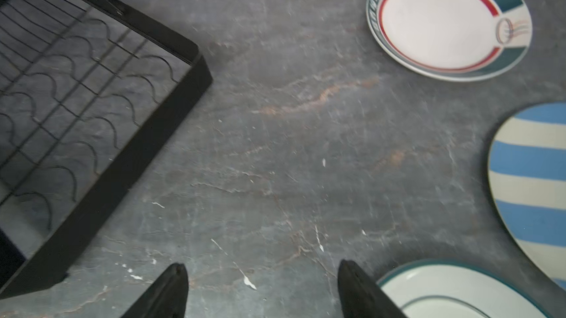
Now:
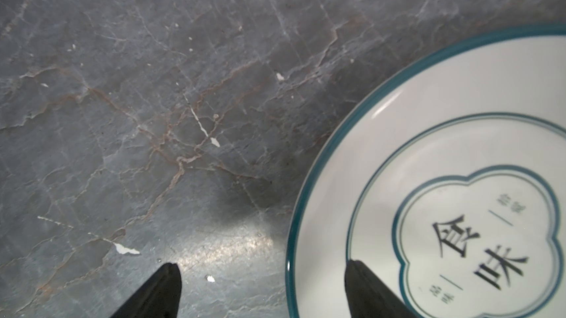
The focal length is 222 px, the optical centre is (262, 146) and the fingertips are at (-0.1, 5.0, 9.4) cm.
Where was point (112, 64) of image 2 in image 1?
[287, 188]
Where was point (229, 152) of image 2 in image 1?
[327, 256]
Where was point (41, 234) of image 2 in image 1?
[207, 249]
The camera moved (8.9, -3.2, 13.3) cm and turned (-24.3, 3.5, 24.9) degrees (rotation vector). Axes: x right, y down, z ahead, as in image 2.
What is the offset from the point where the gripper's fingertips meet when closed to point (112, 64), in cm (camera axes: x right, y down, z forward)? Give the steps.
In image 1: (287, 188)
Lens distortion: small
Corrected for the turn = (287, 188) rotated by (24.3, -3.5, -24.9) degrees = (269, 83)
Shift in x = 269 - 112 = 157 px
Pixels from centre = 269 - 262 = 7 px
Depth = (focal length · move right - pixels from centre · move ahead) / shift = (222 · 8.9 - 7 · 13.3) / 157 = (1975.8 - 93.1) / 157 = 1882.7 / 157 = 12.0 cm
Right of the camera ≈ -8.1 cm
Down from the camera ≈ -4.2 cm
Offset = (right, down, depth) - fingertips = (-8.1, -4.2, 12.0) - (-0.1, 5.0, 9.4) = (-8.0, -9.2, 2.6) cm
Is that point where the fingertips would close? no
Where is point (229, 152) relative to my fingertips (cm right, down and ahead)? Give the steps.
In image 1: (327, 256)
Lens distortion: small
Corrected for the turn = (327, 256) rotated by (24.3, -3.5, -24.9) degrees = (325, 126)
Shift in x = 325 - 229 = 96 px
Pixels from centre = 325 - 262 = 63 px
Depth = (focal length · move right - pixels from centre · move ahead) / shift = (222 · 8.9 - 63 · 13.3) / 96 = (1975.8 - 837.9) / 96 = 1137.9 / 96 = 11.9 cm
Right of the camera = (x - centre x) · depth / focal length = (229 - 262) · 11.9 / 222 = -1.8 cm
Down from the camera = (y - centre y) · depth / focal length = (152 - 146) · 11.9 / 222 = 0.3 cm
Offset = (right, down, depth) - fingertips = (-1.8, 0.3, 11.9) - (-0.1, 5.0, 9.4) = (-1.7, -4.7, 2.5) cm
Is that point where the fingertips would close? no
